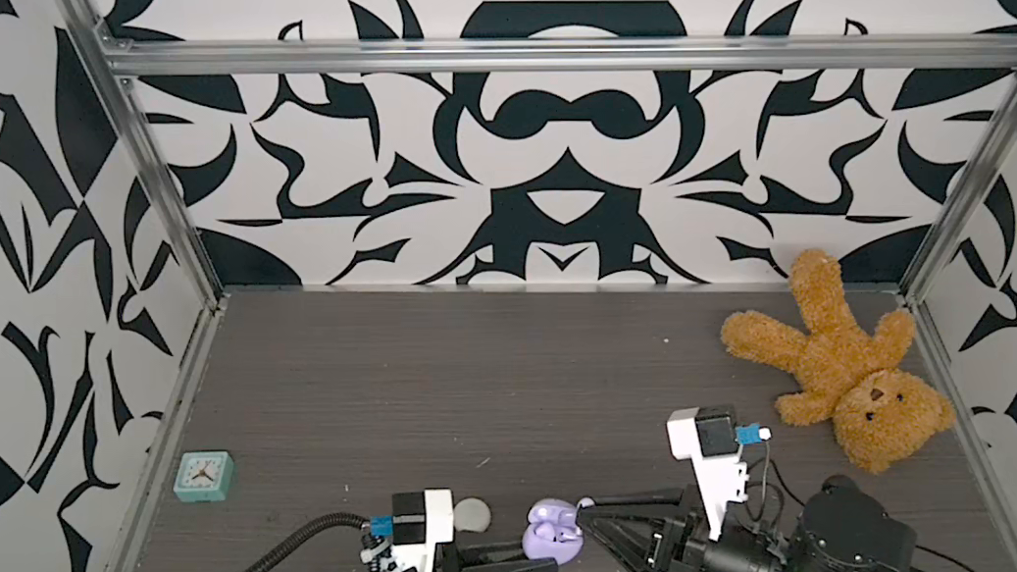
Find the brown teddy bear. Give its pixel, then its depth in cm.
(885, 417), 98.1 cm
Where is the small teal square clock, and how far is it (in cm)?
(207, 475), 99.0 cm
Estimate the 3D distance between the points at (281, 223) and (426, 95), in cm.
33.3
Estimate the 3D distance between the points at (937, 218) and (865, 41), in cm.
35.5
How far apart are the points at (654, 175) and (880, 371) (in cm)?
42.7
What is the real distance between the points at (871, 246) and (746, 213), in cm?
22.8
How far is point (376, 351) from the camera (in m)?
1.200
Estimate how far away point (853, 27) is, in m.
0.956
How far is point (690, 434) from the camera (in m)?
0.533
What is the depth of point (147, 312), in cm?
110.2
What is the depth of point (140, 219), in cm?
108.6
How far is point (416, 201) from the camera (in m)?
1.150
